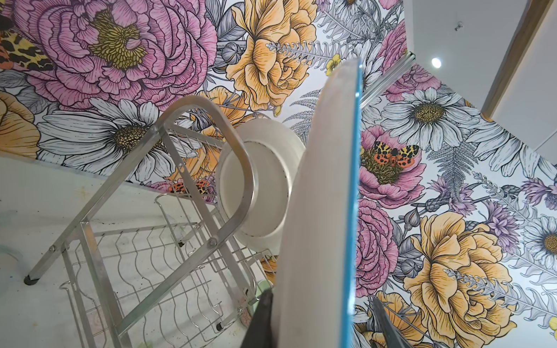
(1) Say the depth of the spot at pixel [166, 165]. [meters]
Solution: I'd say 0.736 meters.
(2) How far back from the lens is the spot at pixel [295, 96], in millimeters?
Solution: Around 793 millimeters.
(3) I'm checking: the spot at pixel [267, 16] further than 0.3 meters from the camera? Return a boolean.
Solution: true
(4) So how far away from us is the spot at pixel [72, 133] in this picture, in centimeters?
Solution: It's about 54.7 centimeters away.
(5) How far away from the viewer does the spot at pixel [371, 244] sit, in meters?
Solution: 0.828 meters from the camera.
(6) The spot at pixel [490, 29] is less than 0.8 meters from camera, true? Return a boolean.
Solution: false
